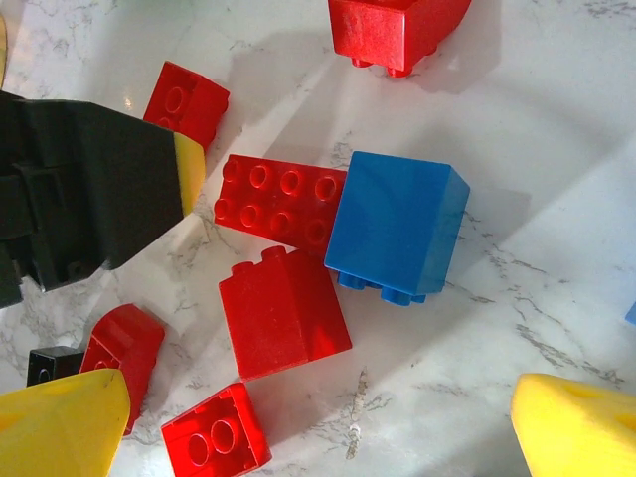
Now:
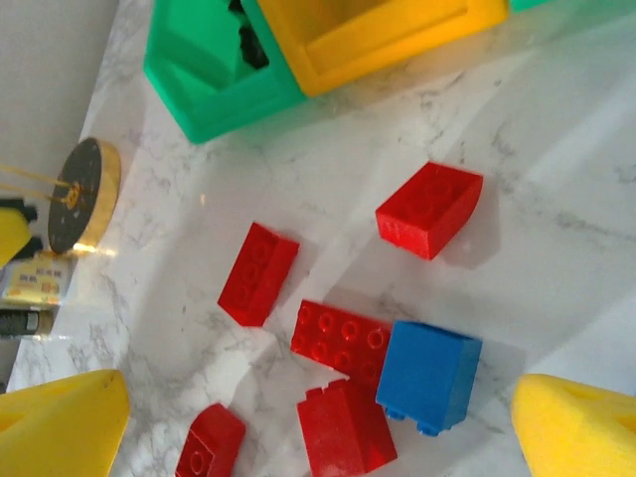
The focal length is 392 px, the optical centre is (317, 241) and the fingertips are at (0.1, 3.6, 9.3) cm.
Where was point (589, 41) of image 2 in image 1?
out of view
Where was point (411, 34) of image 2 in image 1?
out of view
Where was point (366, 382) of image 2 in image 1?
[312, 246]
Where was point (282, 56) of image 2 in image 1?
out of view
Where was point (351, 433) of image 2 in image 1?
[290, 311]
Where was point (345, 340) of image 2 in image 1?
[285, 196]
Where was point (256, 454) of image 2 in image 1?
[178, 360]
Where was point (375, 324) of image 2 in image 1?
[325, 170]
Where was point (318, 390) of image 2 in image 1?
[248, 263]
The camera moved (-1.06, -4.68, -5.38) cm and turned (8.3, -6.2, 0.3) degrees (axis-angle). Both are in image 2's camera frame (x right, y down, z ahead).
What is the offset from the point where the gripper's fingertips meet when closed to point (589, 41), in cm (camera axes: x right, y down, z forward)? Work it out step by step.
In image 1: out of view, so can't triangulate
Depth by eye: about 18.2 cm
Right of the camera: about 12.8 cm
Down from the camera: about -9.4 cm
Offset = (right, down, depth) - fingertips = (12.8, -9.4, 18.2) - (0.1, 3.6, 9.3) = (12.7, -13.0, 8.9) cm
If I closed now, would that point be between the fingertips? no
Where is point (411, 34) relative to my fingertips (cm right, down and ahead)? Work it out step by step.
In image 1: out of view, so can't triangulate
Depth by eye: about 20.5 cm
Right of the camera: about 5.0 cm
Down from the camera: about -11.0 cm
Offset = (right, down, depth) - fingertips = (5.0, -11.0, 20.5) - (0.1, 3.6, 9.3) = (4.9, -14.6, 11.2) cm
If I closed now, would that point be between the fingertips? no
